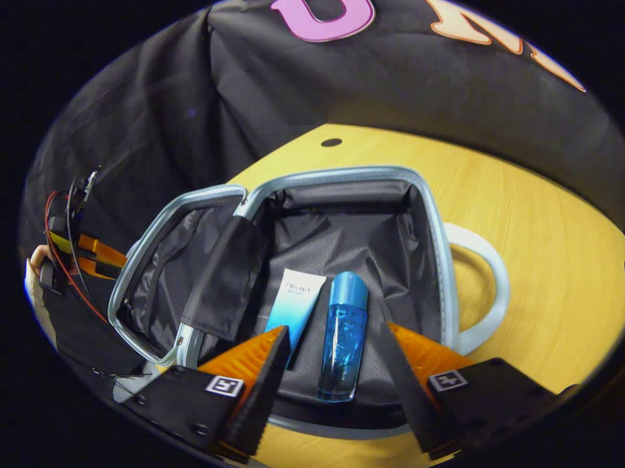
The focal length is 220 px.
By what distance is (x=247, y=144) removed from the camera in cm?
77.3

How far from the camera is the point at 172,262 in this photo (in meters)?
0.250

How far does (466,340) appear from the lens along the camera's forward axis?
112mm

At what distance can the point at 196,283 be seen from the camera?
17.7cm

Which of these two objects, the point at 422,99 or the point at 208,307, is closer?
the point at 208,307

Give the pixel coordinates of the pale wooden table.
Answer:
(537, 214)

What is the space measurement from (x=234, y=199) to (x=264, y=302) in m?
0.172

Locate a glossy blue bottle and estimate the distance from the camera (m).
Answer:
(344, 342), 0.145 m

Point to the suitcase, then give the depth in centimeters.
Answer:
[367, 178], 23.9 centimeters

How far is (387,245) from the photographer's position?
0.743 feet

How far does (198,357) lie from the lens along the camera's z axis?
141mm

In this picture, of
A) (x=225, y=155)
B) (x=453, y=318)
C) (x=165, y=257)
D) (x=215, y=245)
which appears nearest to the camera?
(x=453, y=318)

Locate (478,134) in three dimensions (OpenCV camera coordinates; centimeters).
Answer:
(33.5, -24.2, 28.5)

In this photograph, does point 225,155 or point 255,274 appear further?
point 225,155

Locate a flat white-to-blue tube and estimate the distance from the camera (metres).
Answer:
(296, 305), 0.201 metres

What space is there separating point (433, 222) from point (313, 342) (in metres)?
0.172

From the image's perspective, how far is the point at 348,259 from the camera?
23.2 cm

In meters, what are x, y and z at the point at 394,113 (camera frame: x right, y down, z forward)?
(0.180, -0.321, 0.384)

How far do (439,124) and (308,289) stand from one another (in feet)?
1.482

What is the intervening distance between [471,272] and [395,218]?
0.121 metres

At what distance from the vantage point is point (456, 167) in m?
0.307
